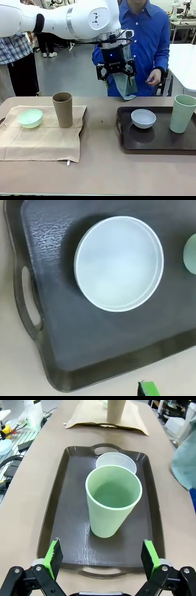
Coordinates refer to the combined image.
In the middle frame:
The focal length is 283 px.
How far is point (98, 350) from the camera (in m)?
0.412
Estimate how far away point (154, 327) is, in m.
0.433
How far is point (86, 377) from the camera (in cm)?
40.2
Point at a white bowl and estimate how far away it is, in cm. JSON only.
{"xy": [118, 264], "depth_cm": 37.5}
